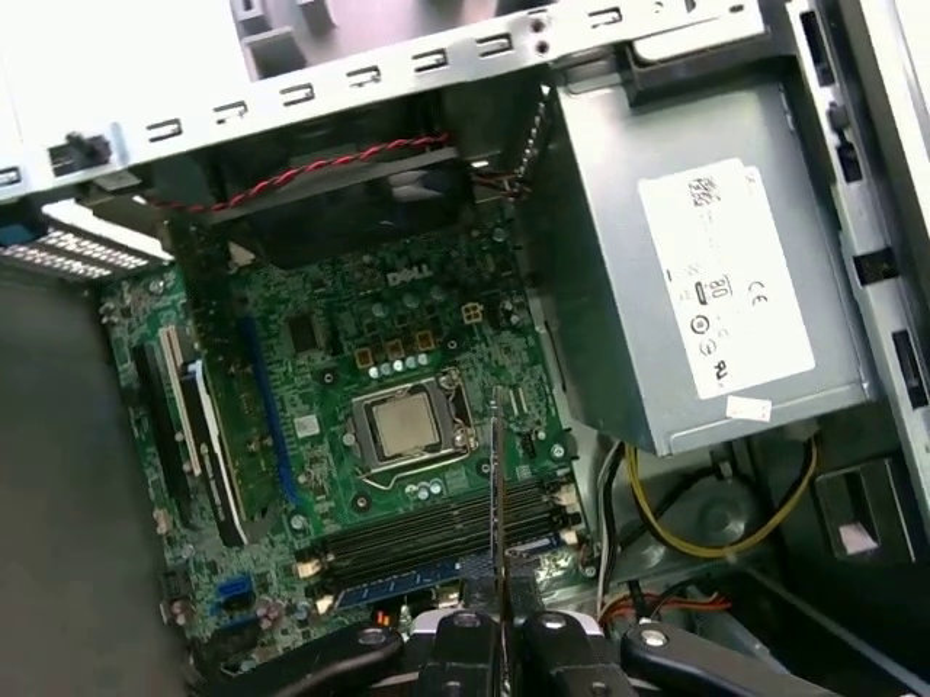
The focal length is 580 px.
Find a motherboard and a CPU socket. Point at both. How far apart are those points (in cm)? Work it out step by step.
Motherboard: at (308, 402), depth ≈ 33.6 cm
CPU socket: at (414, 424), depth ≈ 33.1 cm
Offset in the image plane ≈ 6.3 cm
Depth offset = 33.6 − 33.1 = 0.5 cm
Straight-line distance = √(offset in the image plane² + depth offset²) = √(6.3² + 0.5²) = 6.3 cm
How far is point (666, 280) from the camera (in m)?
0.20
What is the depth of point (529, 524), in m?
0.33
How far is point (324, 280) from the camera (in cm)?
33.9
